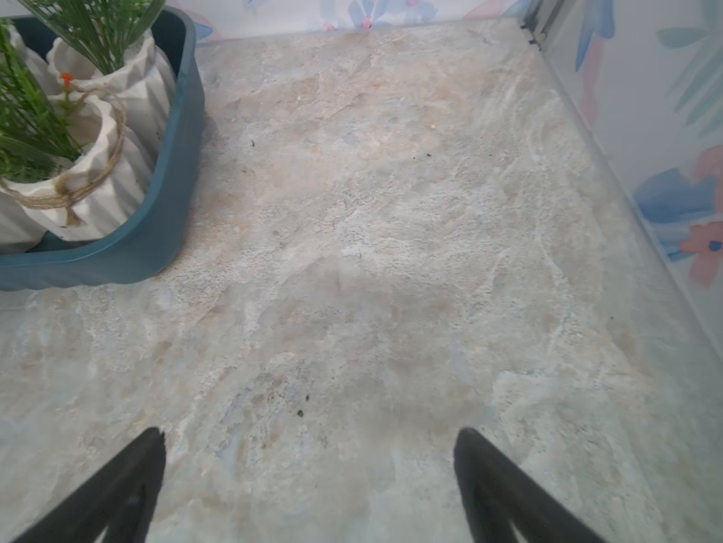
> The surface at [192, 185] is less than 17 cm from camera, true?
Nope.
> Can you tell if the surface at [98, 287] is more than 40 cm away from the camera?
Nope.
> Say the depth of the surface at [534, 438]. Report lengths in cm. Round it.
Approximately 22 cm.
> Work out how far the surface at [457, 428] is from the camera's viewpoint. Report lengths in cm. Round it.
Approximately 22 cm.
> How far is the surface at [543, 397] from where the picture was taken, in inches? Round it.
Approximately 9 in.
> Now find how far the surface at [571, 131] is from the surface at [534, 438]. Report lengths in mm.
Approximately 280 mm.
